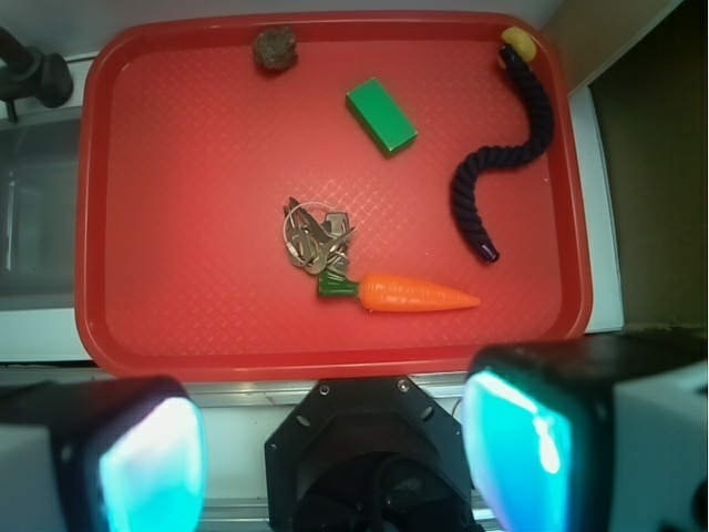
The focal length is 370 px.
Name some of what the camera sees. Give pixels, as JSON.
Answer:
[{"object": "rope", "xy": [504, 155]}]

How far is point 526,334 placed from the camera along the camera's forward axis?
29.2 cm

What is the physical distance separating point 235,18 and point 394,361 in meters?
0.31

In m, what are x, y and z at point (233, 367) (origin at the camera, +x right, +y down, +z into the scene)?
(-0.078, 0.072, 0.272)

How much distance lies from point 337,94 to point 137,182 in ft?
0.60

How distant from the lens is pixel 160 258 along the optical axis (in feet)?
0.96

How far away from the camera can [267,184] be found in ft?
0.98

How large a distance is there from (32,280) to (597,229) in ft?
1.61

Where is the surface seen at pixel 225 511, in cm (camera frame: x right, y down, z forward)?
(-8.8, 18.9, 27.7)

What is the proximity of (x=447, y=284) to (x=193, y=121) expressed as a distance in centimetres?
25.1

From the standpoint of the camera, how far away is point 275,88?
0.31 m

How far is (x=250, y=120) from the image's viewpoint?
0.995ft

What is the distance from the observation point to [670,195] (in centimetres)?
25.2

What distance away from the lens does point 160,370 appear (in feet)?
0.89

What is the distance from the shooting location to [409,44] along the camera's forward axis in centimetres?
31.3
